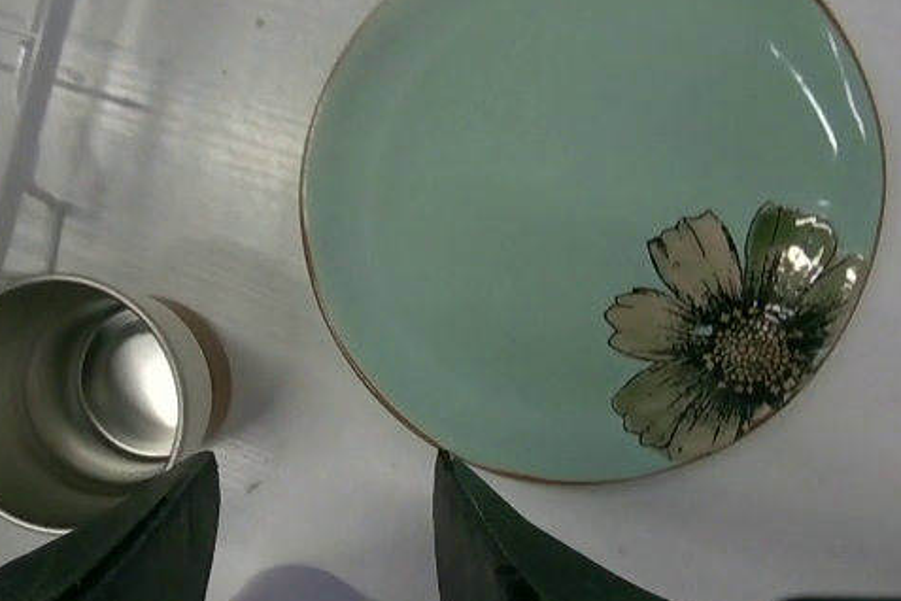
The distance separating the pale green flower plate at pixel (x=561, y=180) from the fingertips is one hundred seventy-four millimetres.
